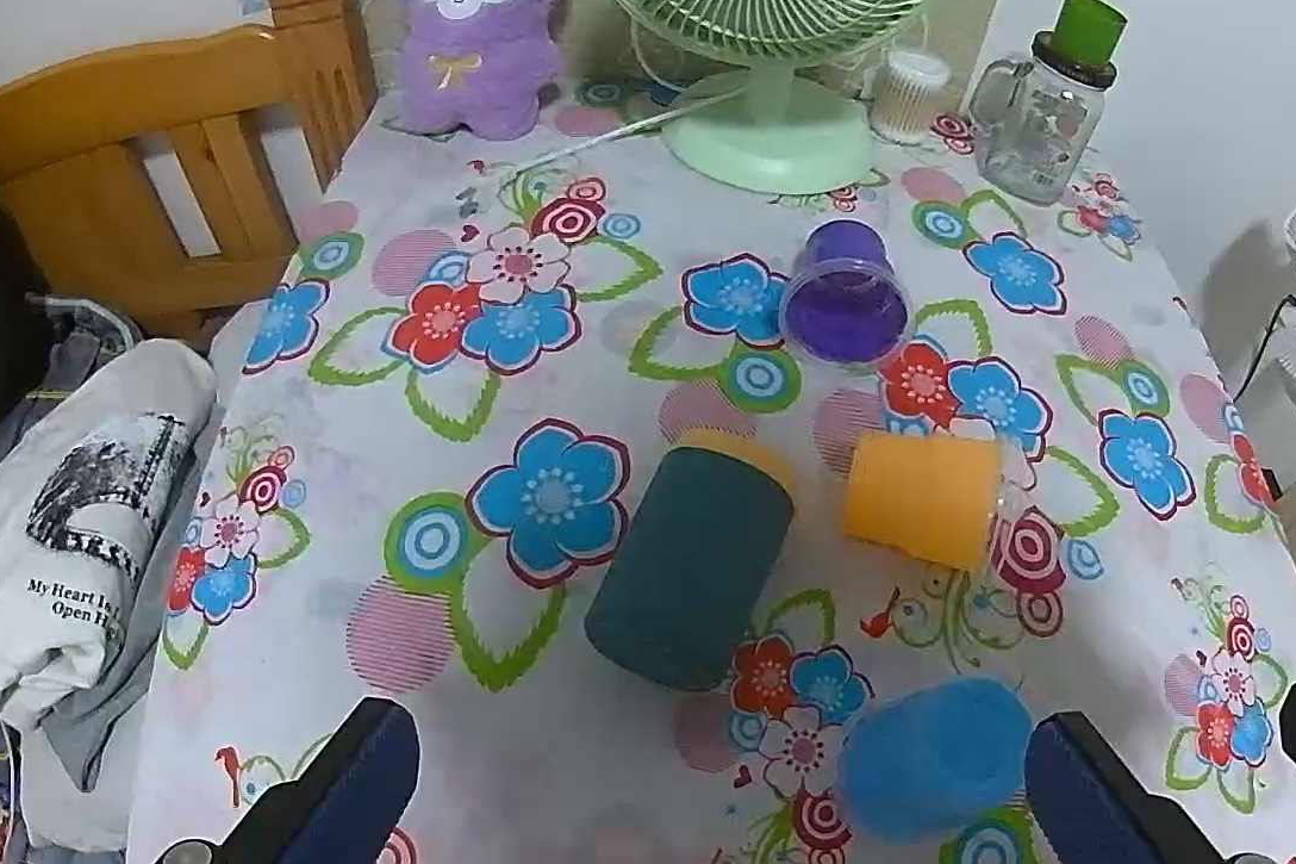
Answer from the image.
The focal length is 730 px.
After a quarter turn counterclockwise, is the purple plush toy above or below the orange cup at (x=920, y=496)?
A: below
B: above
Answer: A
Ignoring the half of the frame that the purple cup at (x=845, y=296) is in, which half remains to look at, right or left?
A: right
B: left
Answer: B
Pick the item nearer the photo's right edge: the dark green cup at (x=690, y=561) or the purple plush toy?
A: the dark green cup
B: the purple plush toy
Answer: A
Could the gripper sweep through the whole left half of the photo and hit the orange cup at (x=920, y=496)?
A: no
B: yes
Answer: A
